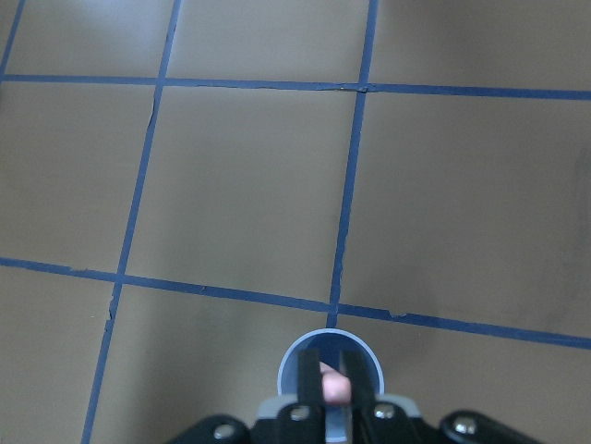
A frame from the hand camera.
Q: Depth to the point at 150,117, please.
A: Looks like 20.0 inches.
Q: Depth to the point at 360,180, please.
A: Looks like 17.5 inches.
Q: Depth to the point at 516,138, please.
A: Looks like 16.7 inches.
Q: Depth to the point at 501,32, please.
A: Looks like 17.6 inches.
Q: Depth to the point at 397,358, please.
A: Looks like 15.9 inches.
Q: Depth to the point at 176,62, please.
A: Looks like 20.4 inches.
